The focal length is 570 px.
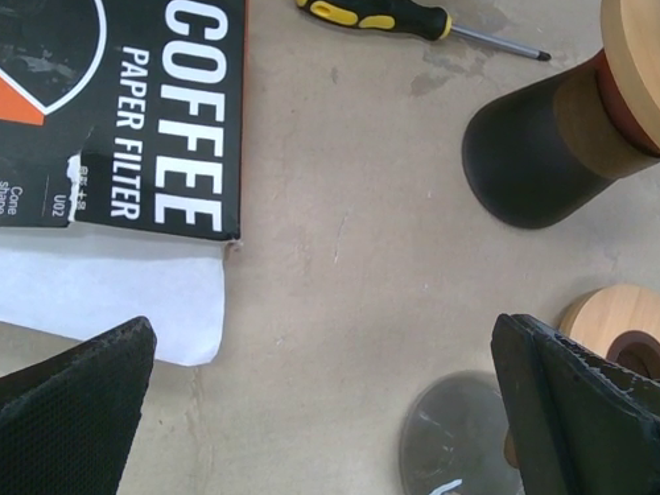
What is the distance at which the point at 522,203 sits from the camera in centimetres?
33.7

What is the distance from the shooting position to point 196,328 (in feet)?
0.773

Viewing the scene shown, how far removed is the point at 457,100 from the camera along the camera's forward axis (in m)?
0.368

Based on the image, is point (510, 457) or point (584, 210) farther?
point (584, 210)

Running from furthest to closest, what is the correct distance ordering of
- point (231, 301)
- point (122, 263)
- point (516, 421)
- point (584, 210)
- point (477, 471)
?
point (584, 210), point (477, 471), point (231, 301), point (122, 263), point (516, 421)

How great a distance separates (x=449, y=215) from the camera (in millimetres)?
343

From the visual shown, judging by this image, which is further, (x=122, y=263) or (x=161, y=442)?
(x=161, y=442)

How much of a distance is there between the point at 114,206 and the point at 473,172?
217 mm

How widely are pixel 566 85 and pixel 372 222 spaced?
0.127 m

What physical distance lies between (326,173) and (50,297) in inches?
6.15

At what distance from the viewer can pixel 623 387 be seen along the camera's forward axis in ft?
0.304

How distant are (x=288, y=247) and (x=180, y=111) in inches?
3.61

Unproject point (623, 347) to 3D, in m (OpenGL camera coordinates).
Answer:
(0.180, -0.061, -0.337)

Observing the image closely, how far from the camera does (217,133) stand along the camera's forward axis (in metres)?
0.245

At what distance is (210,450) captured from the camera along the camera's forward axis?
10.35 inches

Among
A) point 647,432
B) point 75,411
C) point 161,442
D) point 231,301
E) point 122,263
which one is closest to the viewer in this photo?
point 647,432

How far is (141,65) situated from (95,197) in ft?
0.209

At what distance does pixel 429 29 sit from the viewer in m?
0.355

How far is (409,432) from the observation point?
30.0cm

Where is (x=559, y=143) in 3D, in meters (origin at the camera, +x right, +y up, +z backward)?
(0.122, 0.055, -0.292)

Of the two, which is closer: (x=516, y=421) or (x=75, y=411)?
(x=75, y=411)

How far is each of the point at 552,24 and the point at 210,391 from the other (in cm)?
36.5

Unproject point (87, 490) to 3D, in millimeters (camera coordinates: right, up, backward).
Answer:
(-46, -46, -110)
